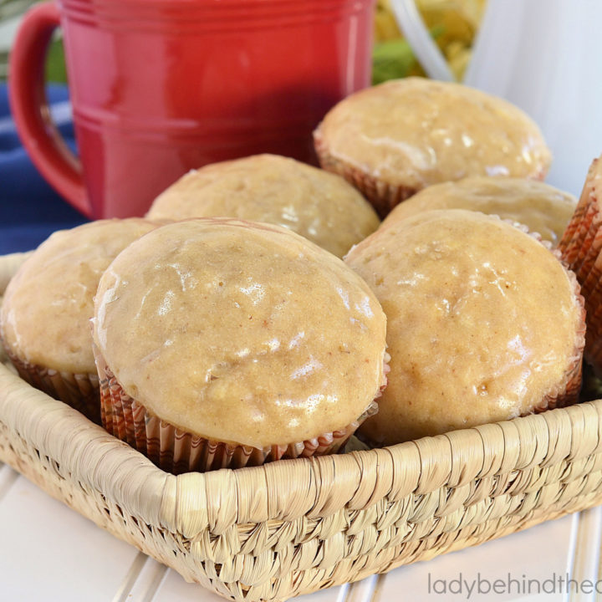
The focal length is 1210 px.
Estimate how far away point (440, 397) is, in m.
0.32
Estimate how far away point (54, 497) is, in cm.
34.8
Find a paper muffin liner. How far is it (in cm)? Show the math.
Location: (197, 447)
Edges: (102, 422), (338, 450)
Span in the image = sqrt((338 - 102)^2 + (450 - 422)^2) = 238 px
Real span: about 5.9 cm
Distance = focal length * real span / span in the image = 1210 * 5.9 / 238 = 30.0 cm
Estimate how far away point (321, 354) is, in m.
0.30
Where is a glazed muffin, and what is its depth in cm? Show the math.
Location: (234, 346)
Edges: (94, 336), (385, 356)
Span in the image = sqrt((385 - 94)^2 + (356 - 336)^2) = 292 px
Real span: about 7.2 cm
Distance = focal length * real span / span in the image = 1210 * 7.2 / 292 = 29.8 cm
